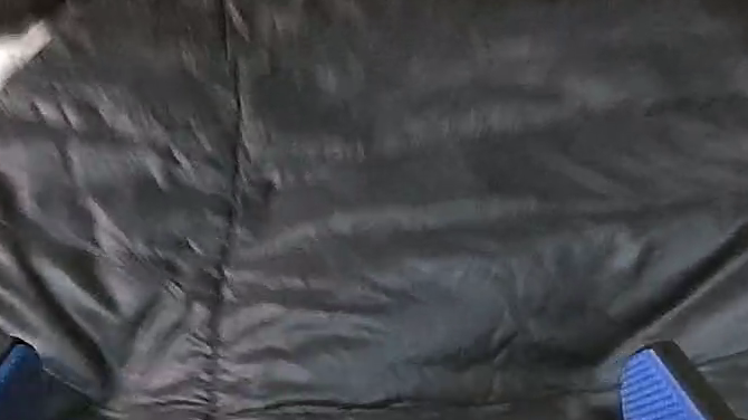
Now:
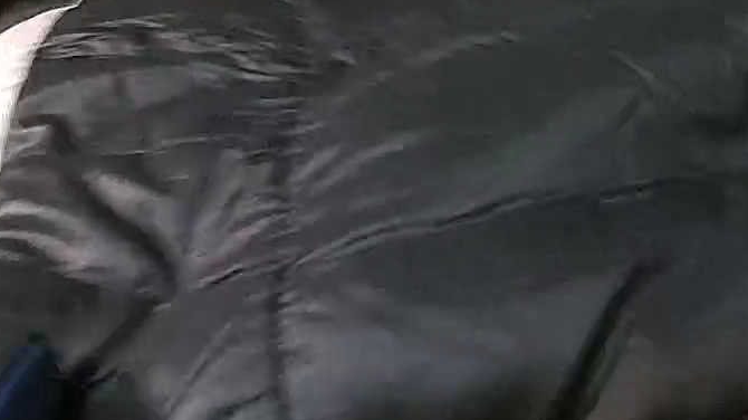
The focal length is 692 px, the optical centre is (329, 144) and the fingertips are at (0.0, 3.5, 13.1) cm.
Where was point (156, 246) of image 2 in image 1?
[98, 352]
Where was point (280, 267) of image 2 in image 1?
[211, 408]
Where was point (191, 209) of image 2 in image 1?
[132, 328]
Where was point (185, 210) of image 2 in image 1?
[127, 327]
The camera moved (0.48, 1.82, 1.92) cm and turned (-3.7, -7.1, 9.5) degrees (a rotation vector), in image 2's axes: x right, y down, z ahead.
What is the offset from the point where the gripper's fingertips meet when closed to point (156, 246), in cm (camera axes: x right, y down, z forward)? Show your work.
Same point in image 1: (98, 352)
Lens distortion: too large to triangulate
Depth by eye ≈ 13.8 cm
Right of the camera ≈ -3.6 cm
Down from the camera ≈ 2.1 cm
From the fingertips = (right, down, depth) − fingertips = (-3.6, 2.1, 13.8) − (0.0, 3.5, 13.1) = (-3.6, -1.4, 0.7) cm
Between the fingers? maybe
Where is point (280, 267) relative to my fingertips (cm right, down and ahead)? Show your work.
Same point in image 1: (211, 408)
Lens distortion: too large to triangulate
Depth by eye ≈ 12.3 cm
Right of the camera = (x − centre x) × depth ÷ focal length = (280 − 329) × 12.3 ÷ 692 = -0.9 cm
Down from the camera = (y − centre y) × depth ÷ focal length = (267 − 144) × 12.3 ÷ 692 = 2.2 cm
From the fingertips = (right, down, depth) − fingertips = (-0.9, 2.2, 12.3) − (0.0, 3.5, 13.1) = (-0.9, -1.3, -0.8) cm
Between the fingers? maybe
